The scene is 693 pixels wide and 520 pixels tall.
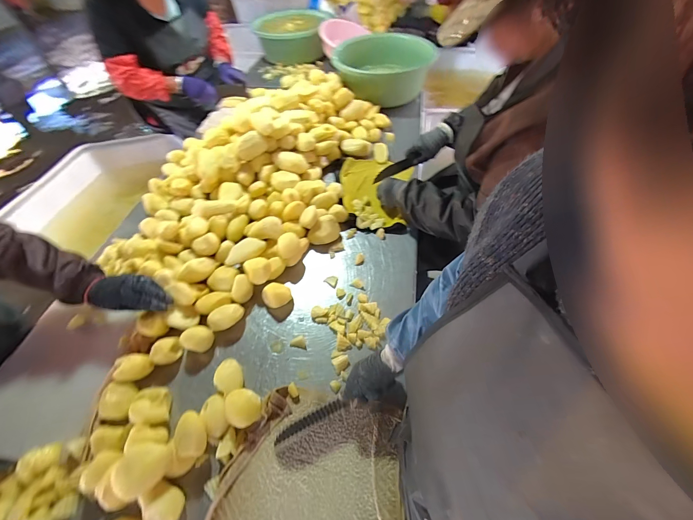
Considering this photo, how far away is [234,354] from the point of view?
0.656 metres

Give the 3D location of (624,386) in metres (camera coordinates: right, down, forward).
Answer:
(0.157, 0.071, 0.169)

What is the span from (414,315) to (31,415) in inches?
30.98

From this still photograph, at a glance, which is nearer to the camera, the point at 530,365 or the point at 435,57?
the point at 530,365

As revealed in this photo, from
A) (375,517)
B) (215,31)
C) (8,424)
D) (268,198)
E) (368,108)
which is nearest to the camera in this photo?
(375,517)

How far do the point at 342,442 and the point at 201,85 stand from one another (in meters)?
1.399

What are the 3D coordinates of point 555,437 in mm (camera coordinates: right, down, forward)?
(133, 113, 190)

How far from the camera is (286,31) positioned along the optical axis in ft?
5.047

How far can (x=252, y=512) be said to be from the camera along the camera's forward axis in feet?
1.615

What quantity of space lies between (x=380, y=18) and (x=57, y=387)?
2.365 meters

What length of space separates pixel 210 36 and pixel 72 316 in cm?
125.3

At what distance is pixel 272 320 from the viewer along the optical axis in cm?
70.3

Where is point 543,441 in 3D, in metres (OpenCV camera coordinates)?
(0.128, 0.118, 0.195)

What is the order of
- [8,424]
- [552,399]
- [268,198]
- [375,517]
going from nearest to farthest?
1. [552,399]
2. [375,517]
3. [8,424]
4. [268,198]

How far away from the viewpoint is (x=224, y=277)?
733mm

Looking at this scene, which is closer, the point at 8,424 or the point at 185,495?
the point at 185,495

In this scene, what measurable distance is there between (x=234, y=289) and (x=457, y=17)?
0.718m

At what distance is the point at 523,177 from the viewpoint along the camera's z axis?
0.254 m

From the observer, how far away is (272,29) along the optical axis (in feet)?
5.081

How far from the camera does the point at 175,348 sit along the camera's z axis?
0.642m

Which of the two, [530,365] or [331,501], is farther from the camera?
[331,501]

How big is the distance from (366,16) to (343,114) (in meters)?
1.203

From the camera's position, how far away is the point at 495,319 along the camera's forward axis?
9.38 inches
